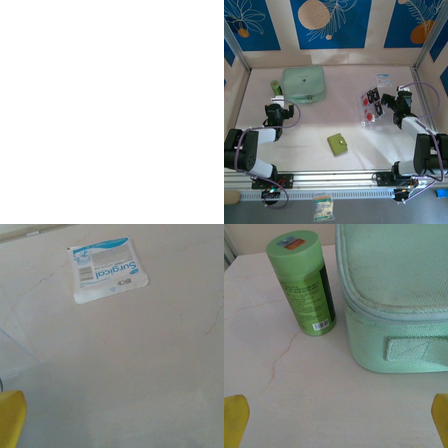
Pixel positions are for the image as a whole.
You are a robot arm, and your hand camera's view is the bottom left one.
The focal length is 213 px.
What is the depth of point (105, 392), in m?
0.212
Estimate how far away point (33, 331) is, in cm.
26.0
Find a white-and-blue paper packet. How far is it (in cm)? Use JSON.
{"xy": [107, 269], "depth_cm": 29.9}
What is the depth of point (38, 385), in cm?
22.3
